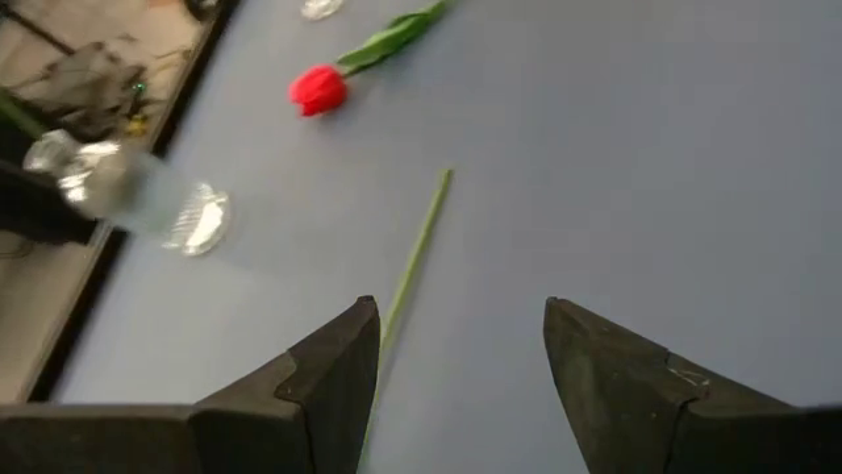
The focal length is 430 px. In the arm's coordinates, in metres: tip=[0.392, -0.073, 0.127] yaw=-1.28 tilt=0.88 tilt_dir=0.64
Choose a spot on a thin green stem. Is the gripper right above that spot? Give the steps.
Thin green stem: pixel (411, 265)
Spot straight below the gripper: (542, 383)
Offset right in the picture ≈ -0.074 m
Offset up in the picture ≈ 0.077 m
Picture right, in the arm's axes = (cos(yaw), sin(yaw)) = (cos(-1.28), sin(-1.28)) = (0.287, -0.958)
Picture up, in the arm's axes = (-sin(yaw), cos(yaw)) = (0.958, 0.287)
Move = offset right × picture right + offset up × picture up = -0.074 × (0.287, -0.958) + 0.077 × (0.958, 0.287) = (0.053, 0.093) m
Goal = tip + move = (0.392, -0.073) + (0.053, 0.093) = (0.445, 0.020) m
Length of the move = √(0.053² + 0.093²) = 0.107 m
Lined up (within 0.02 m)? 0.107 ≥ 0.02, so no
